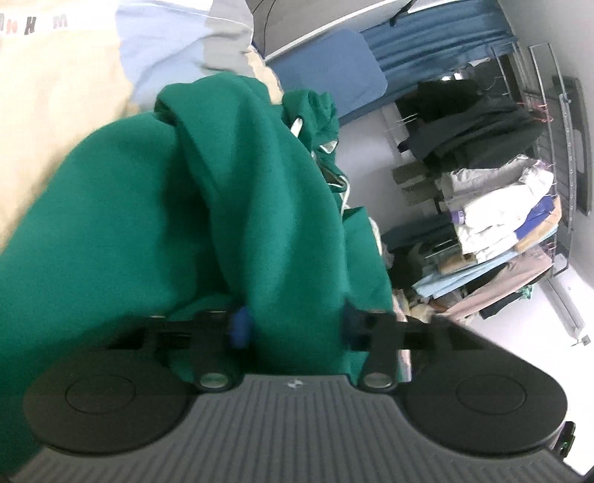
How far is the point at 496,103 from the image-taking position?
1.192m

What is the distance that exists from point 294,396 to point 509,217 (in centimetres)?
189.6

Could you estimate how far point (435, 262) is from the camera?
6.473 feet

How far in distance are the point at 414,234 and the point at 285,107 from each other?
249.5 cm

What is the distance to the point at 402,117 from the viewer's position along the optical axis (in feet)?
6.683

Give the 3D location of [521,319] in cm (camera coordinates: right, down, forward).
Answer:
(226.4, 81.7, 201.7)

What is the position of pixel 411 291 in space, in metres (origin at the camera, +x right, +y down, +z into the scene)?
(0.973, 0.454, 2.173)

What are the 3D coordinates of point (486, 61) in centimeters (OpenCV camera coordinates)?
(162.6, -149.4, 158.3)

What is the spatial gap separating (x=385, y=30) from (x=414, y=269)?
6.641ft

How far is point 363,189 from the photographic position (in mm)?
2659

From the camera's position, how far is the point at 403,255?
2.530 meters

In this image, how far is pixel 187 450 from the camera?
43mm

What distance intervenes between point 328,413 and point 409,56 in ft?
8.264

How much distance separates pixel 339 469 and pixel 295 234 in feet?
0.344

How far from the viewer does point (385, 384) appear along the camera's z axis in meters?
0.063

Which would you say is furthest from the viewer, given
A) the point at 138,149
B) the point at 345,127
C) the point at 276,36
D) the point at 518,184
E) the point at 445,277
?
the point at 345,127

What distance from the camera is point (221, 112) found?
0.137 meters

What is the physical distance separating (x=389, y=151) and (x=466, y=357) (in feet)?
8.567

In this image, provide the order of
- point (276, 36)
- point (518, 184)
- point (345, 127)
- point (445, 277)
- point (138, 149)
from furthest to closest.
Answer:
point (345, 127) → point (445, 277) → point (518, 184) → point (276, 36) → point (138, 149)

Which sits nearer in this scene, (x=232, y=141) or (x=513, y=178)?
(x=232, y=141)

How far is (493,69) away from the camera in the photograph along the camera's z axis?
1.576 meters

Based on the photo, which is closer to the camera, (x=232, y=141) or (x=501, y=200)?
(x=232, y=141)

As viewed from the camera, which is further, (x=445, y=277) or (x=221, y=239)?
(x=445, y=277)
